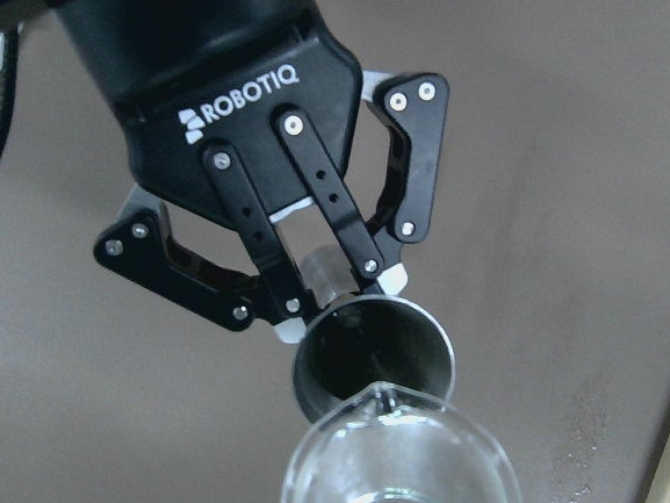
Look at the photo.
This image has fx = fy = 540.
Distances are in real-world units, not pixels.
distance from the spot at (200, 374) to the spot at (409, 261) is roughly 17.1 centimeters
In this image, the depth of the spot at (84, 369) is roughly 38.6 centimeters.
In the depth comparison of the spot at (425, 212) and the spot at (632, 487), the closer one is the spot at (425, 212).
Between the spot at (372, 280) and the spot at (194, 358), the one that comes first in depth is the spot at (372, 280).
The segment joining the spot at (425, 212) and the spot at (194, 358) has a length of 25.5 centimeters.
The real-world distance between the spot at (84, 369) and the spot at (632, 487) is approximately 39.9 centimeters.
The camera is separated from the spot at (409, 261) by 39.5 centimeters.
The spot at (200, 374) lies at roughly 38.5 centimeters from the camera.
